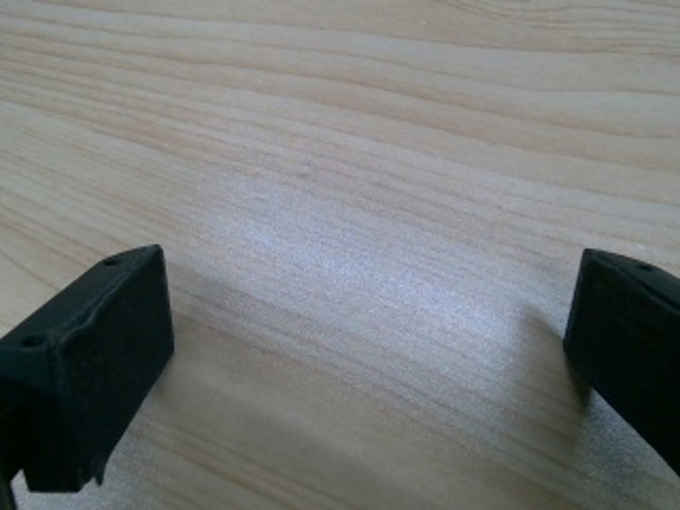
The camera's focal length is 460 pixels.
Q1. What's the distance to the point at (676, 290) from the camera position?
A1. about 7.3 centimetres

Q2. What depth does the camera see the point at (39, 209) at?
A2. about 11.6 centimetres

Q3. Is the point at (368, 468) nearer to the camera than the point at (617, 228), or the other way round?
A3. the point at (368, 468)

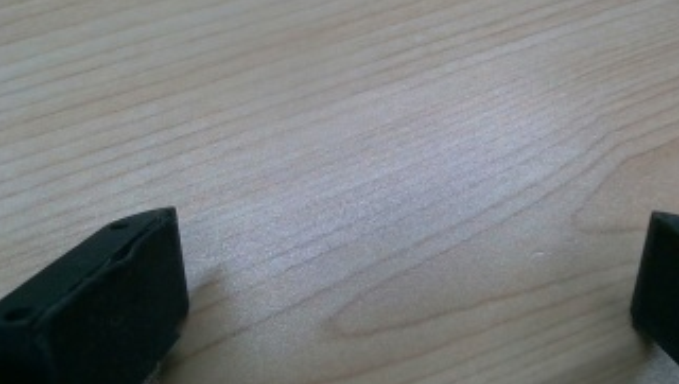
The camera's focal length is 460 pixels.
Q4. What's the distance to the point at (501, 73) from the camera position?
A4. about 12.6 centimetres

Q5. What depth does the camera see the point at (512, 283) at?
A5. about 10.0 centimetres

